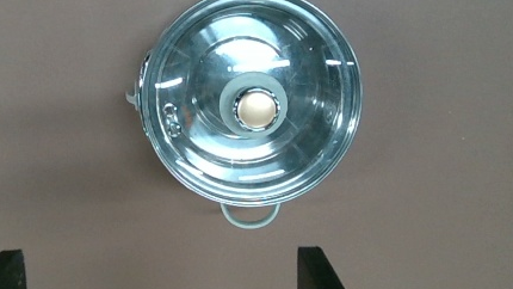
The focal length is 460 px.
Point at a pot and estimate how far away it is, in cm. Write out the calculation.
Pixel: (251, 105)
Edges: (175, 177), (326, 16)
Apparent span = sqrt((326 - 175)**2 + (177 - 16)**2) = 221 px
True span ~ 24.1 cm
Distance = focal length * true span / apparent span = 460 * 24.1 / 221 = 50.2 cm
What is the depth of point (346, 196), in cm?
65.1
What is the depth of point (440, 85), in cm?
63.0
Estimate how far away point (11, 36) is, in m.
0.629
